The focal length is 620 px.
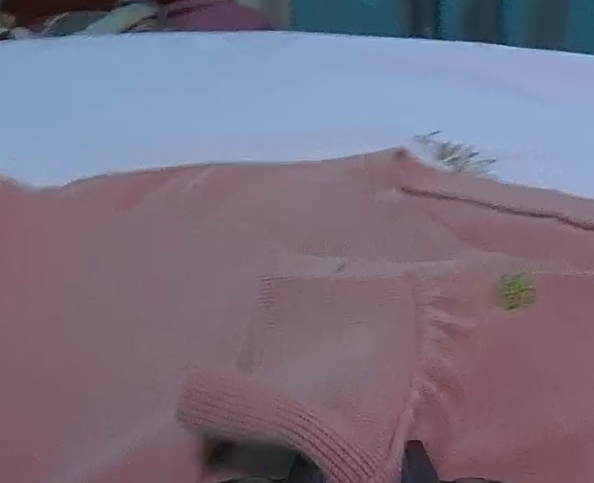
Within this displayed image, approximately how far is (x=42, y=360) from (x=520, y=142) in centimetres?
25.9

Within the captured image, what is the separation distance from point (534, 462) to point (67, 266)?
8.23 inches

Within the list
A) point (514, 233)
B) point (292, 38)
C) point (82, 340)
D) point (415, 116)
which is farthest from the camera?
point (292, 38)

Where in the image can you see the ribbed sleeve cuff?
(295, 412)

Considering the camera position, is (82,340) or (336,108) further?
(336,108)

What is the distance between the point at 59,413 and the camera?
18.7 centimetres

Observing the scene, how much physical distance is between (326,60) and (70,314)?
278 millimetres

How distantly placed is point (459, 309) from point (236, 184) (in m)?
0.137

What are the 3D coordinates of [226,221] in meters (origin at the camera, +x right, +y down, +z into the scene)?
(-0.032, -0.009, 0.286)

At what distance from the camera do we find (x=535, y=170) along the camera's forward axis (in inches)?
11.81

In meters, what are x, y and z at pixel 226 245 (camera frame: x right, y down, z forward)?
(-0.031, 0.001, 0.272)

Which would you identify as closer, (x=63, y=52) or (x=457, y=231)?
(x=457, y=231)

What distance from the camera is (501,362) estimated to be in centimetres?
20.1

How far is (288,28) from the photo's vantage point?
1.449 meters

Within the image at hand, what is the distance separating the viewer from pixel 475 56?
16.72 inches

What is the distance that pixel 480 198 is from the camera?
282 millimetres

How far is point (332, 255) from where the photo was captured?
0.845 feet

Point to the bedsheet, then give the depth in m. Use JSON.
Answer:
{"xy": [193, 102], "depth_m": 0.407}

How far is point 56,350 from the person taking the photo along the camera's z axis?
0.213m
